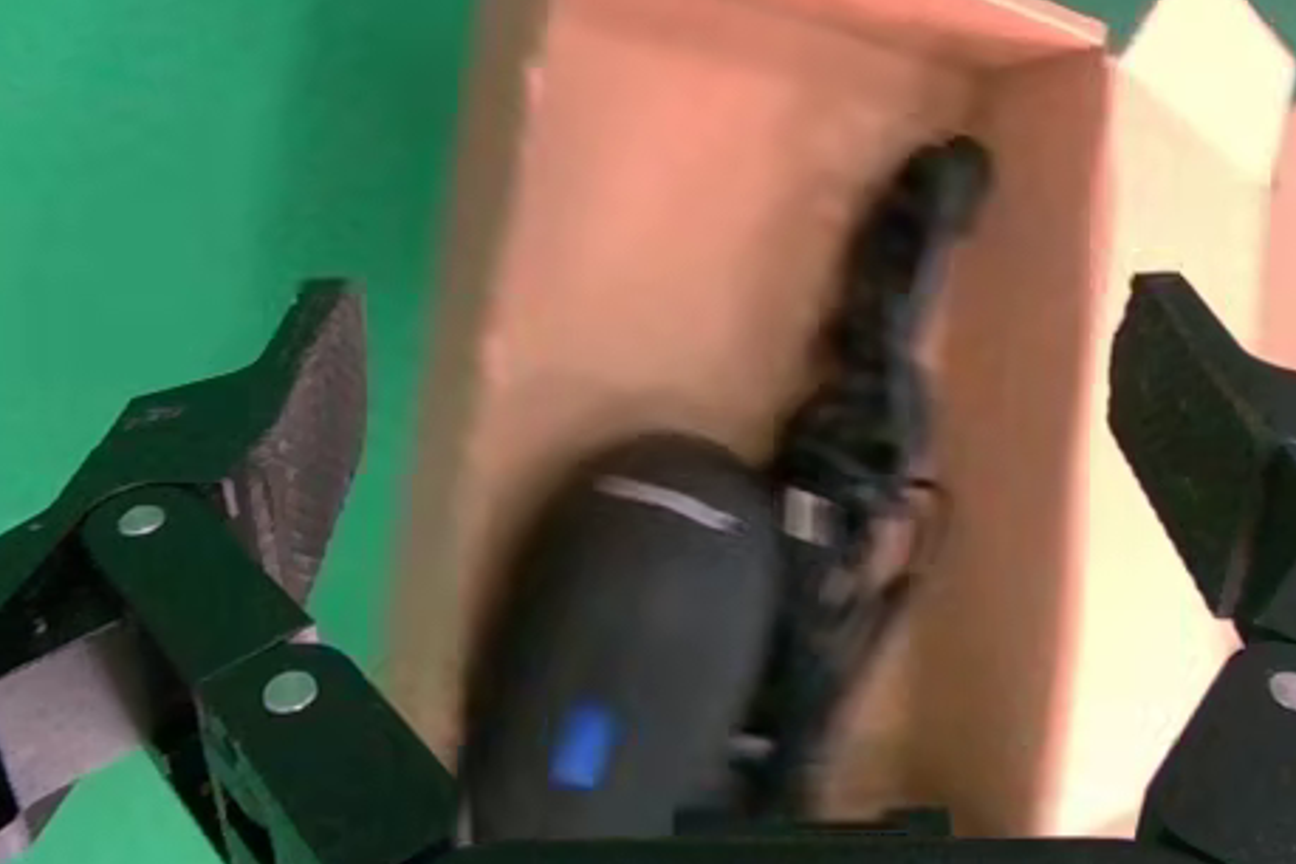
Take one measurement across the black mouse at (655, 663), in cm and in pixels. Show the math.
Actual size ≈ 6.6 cm
Edge pixels: (499, 606), (750, 699)
Size in the image = √((750 - 499)² + (699 - 606)²) = 268 px
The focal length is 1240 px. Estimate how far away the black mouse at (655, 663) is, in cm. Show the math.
Depth = focal length · actual size / size in the image = 1240 · 6.6 / 268 = 30.5 cm
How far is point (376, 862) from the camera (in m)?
0.072
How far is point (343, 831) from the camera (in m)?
0.074
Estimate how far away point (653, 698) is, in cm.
28.6
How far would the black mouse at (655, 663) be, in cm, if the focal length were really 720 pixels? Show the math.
Depth = focal length · actual size / size in the image = 720 · 6.6 / 268 = 17.7 cm
